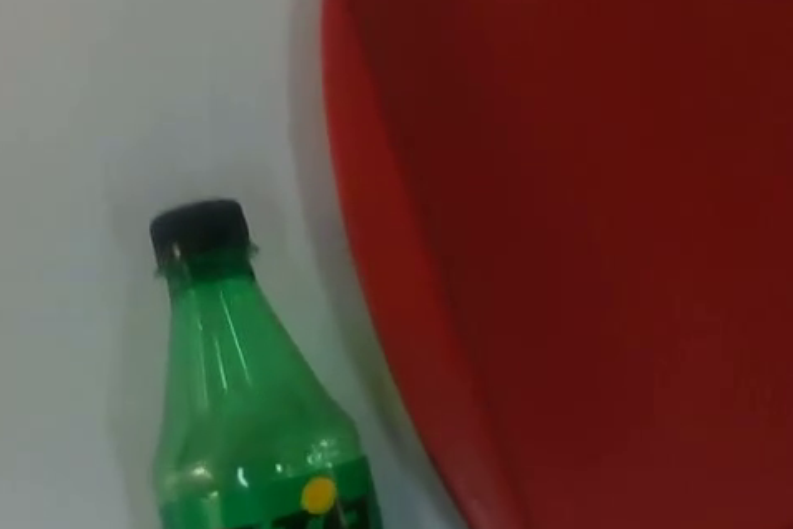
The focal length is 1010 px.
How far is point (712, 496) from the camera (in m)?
0.357
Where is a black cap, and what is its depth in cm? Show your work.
Pixel: (203, 228)
Edges: (153, 239), (246, 221)
Size in pixels = √((246 - 153)² + (239 - 221)²) = 95 px
Physical size ≈ 2.8 cm
Depth = focal length · physical size / size in pixels = 1010 · 2.8 / 95 = 29.8 cm
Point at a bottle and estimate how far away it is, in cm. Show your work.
Pixel: (262, 476)
Edges: (160, 520), (366, 467)
Size in pixels = √((366 - 160)² + (520 - 467)²) = 213 px
Physical size ≈ 6.0 cm
Depth = focal length · physical size / size in pixels = 1010 · 6.0 / 213 = 28.5 cm
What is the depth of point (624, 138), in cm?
37.1
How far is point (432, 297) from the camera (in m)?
0.323
